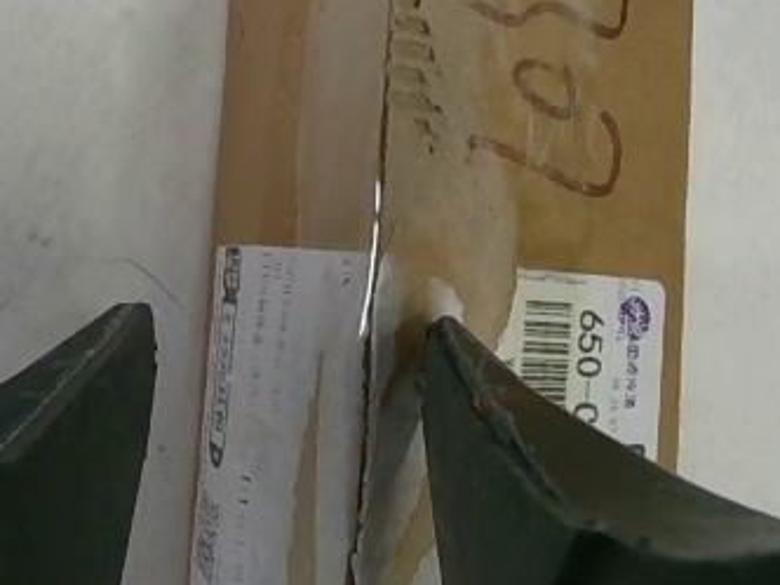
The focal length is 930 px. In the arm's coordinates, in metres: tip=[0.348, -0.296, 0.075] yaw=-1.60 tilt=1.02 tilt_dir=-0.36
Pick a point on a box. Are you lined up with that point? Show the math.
Box: pixel (456, 118)
Spot straight below the gripper: (225, 327)
Error right in the image: about 0.028 m
Error up in the image: about 0.036 m
Image right, in the arm's axes = (cos(yaw), sin(yaw)) = (cos(-1.60), sin(-1.60)) = (-0.029, -1.000)
Image up, in the arm's axes = (-sin(yaw), cos(yaw)) = (1.000, -0.029)
Move = error right * image right + error up * image up = 0.028 * (-0.029, -1.000) + 0.036 * (1.000, -0.029) = (0.035, -0.029) m
Goal = tip + move = (0.348, -0.296) + (0.035, -0.029) = (0.383, -0.325) m
Length of the move = sqrt(0.035^2 + (-0.029)^2) = 0.045 m
Lined up (within 0.02 m)? 0.045 >= 0.02, so no
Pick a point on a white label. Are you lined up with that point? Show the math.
White label: pixel (285, 318)
Spot straight below the gripper: (225, 327)
Error right in the image: about 0.006 m
Error up in the image: about 0.002 m
Image right, in the arm's axes = (cos(yaw), sin(yaw)) = (cos(-1.60), sin(-1.60)) = (-0.029, -1.000)
Image up, in the arm's axes = (-sin(yaw), cos(yaw)) = (1.000, -0.029)
Move = error right * image right + error up * image up = 0.006 * (-0.029, -1.000) + 0.002 * (1.000, -0.029) = (0.002, -0.006) m
Goal = tip + move = (0.348, -0.296) + (0.002, -0.006) = (0.350, -0.302) m
Length of the move = sqrt(0.002^2 + (-0.006)^2) = 0.006 m
Lined up (within 0.02 m)? 0.006 < 0.02, so yes
